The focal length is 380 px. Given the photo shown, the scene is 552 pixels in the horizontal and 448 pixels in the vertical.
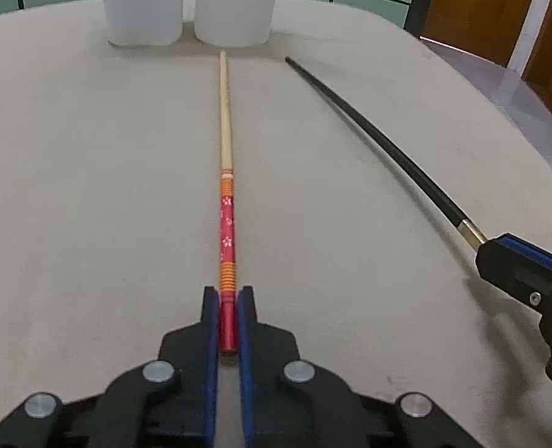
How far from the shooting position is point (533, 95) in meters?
1.874

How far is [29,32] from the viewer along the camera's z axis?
279 millimetres

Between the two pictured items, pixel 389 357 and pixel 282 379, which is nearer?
pixel 282 379

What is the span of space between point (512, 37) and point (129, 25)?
263.1cm

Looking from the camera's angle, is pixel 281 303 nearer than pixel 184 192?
Yes

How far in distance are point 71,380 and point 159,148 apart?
123 millimetres

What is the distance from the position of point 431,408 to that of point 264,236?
10.2 centimetres

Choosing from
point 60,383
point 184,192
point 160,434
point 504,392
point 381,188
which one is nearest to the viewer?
point 160,434

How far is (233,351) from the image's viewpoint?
114mm

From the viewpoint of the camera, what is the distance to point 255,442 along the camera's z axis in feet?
0.214

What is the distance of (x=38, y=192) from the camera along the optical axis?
5.97 inches

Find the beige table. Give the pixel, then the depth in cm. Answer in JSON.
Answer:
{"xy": [10, 206], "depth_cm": 14.3}

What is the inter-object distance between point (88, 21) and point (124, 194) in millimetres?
262

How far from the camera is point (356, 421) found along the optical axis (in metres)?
0.065

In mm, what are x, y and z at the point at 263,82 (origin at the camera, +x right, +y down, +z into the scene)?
(-7, -97, 248)

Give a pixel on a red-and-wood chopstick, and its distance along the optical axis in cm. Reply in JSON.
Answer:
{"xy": [226, 174], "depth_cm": 17.1}

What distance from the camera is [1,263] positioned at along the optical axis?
0.406 ft

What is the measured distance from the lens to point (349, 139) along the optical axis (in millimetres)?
216

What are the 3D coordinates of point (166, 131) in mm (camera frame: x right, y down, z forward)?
(-59, -50, 195)
